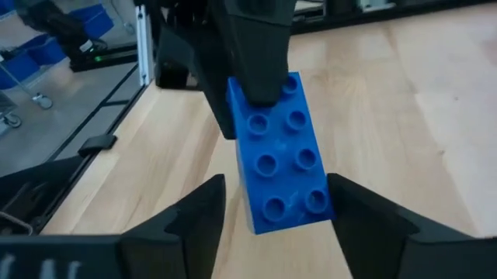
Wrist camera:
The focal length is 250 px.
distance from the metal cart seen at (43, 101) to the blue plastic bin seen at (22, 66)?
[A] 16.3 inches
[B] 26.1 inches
A
